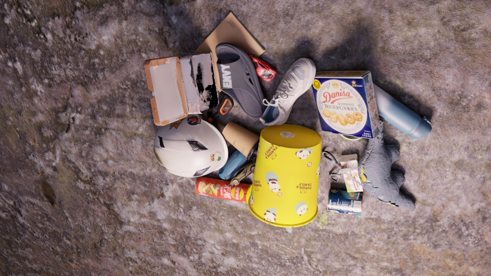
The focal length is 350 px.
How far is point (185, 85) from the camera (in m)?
0.98
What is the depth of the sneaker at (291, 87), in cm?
102.8
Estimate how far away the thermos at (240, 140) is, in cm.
117.3
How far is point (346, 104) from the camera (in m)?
0.95
